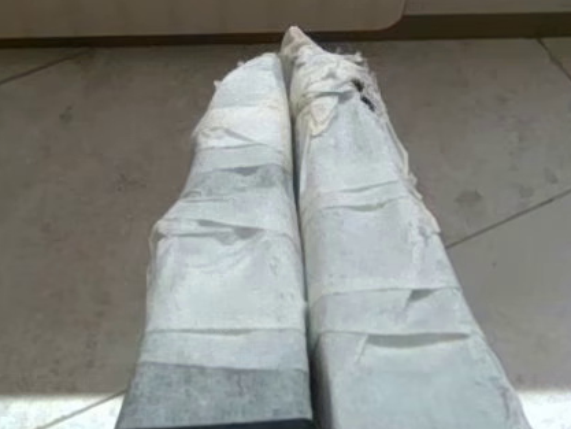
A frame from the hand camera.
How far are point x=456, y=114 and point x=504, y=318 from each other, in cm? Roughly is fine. 20 centimetres
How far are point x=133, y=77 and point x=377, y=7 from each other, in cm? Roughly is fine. 25 centimetres
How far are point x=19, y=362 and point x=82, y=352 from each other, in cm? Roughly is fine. 5 centimetres
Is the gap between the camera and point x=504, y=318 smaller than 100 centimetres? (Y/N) Y
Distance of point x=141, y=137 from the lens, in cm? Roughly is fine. 84 centimetres
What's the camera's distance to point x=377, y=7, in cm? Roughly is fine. 82 centimetres
